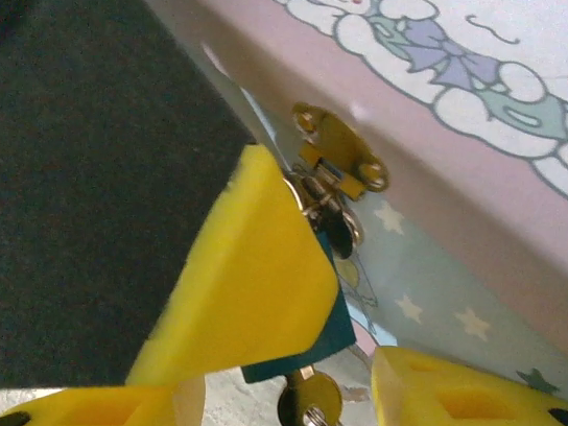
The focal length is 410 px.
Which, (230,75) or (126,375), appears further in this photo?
(230,75)

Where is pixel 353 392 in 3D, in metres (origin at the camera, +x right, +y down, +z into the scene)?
(0.029, 0.074, 0.169)

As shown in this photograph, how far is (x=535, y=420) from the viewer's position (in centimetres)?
6.0

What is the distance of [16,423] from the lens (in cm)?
6.3

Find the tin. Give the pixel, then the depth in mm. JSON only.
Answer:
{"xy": [513, 225], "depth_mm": 51}

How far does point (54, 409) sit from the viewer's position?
2.60 inches

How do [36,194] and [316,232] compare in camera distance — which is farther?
[316,232]

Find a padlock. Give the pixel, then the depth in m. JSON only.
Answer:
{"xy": [330, 324], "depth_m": 0.080}

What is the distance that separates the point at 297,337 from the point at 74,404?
39 mm

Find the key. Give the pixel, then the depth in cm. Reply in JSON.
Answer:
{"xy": [309, 402], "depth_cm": 8.4}

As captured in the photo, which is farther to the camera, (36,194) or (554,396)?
(554,396)

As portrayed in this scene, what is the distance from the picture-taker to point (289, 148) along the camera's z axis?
0.283 feet

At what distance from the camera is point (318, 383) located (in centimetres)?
8.6

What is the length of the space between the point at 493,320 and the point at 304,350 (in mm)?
33

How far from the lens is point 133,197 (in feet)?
0.16

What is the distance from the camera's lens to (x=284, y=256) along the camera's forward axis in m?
0.06

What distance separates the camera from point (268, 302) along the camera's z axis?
63 mm

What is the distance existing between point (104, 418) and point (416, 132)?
71 millimetres

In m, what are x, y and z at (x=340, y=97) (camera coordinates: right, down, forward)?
(0.009, -0.017, 0.061)
